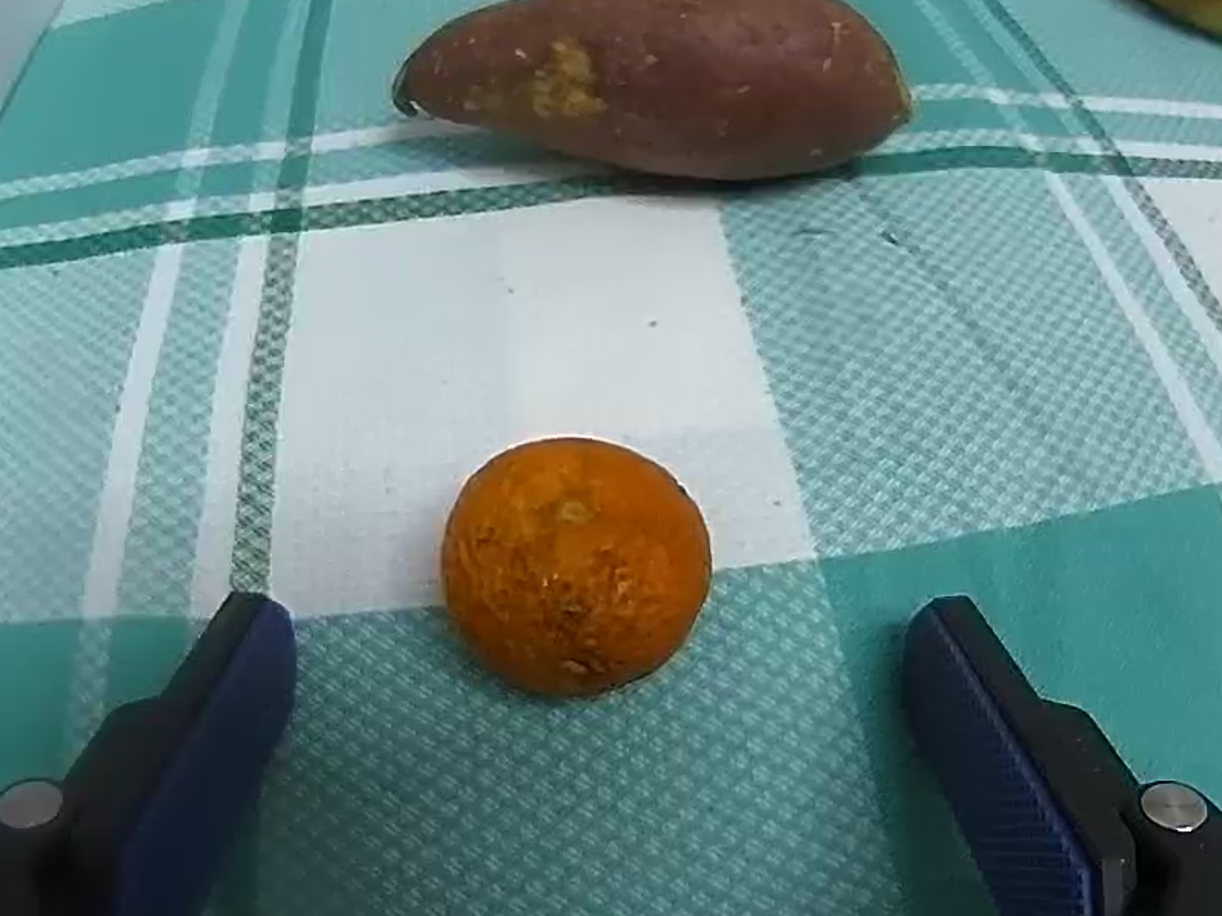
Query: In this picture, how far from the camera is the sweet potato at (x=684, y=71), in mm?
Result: 153 millimetres
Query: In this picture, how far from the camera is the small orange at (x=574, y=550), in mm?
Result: 103 millimetres
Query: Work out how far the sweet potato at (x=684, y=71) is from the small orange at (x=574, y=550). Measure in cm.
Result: 8.7 centimetres
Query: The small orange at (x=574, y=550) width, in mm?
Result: 31 millimetres
